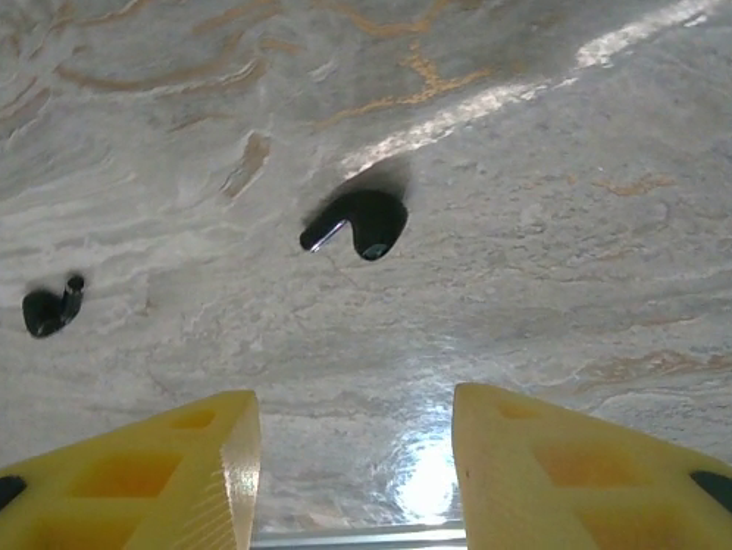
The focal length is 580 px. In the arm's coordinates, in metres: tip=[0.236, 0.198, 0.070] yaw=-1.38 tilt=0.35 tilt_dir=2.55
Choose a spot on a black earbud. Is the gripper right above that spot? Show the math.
Black earbud: at (375, 215)
Where the gripper would land: (415, 191)
Gap right in the image ≈ -0.009 m
Gap up in the image ≈ -0.004 m
Image right, in the arm's axes = (cos(yaw), sin(yaw)) = (cos(-1.38), sin(-1.38)) = (0.190, -0.982)
Image up, in the arm's axes = (-sin(yaw), cos(yaw)) = (0.982, 0.190)
Move = gap right × image right + gap up × image up = -0.009 × (0.190, -0.982) + (-0.004) × (0.982, 0.190) = (-0.006, 0.008) m
New position = tip + move = (0.236, 0.198) + (-0.006, 0.008) = (0.230, 0.206) m
Distance to move = √((-0.006)² + 0.008²) = 0.010 m
Lined up (within 0.02 m)? 0.010 < 0.02, so yes
